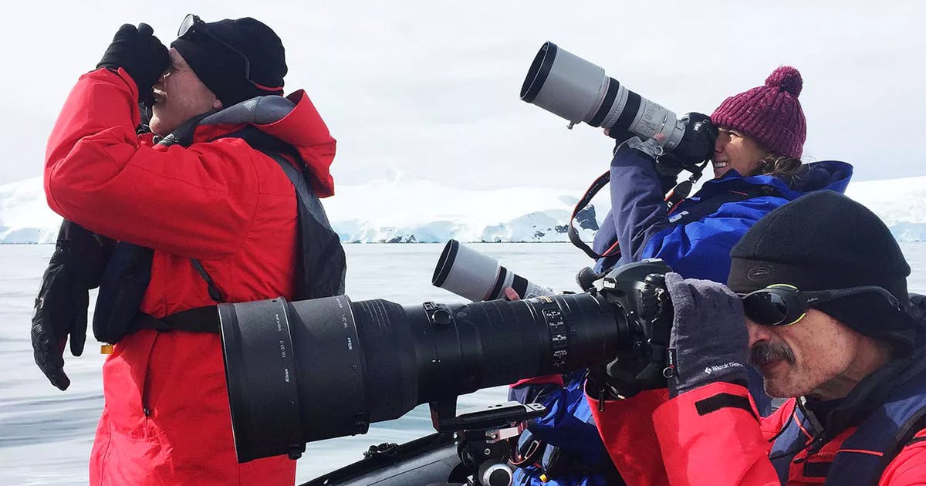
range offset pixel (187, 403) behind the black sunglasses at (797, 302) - 0.26 metres.
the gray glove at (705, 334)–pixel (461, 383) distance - 0.27 metres.
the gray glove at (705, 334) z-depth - 1.25 metres.
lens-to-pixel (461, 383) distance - 1.30 metres.
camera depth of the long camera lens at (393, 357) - 1.25 metres.
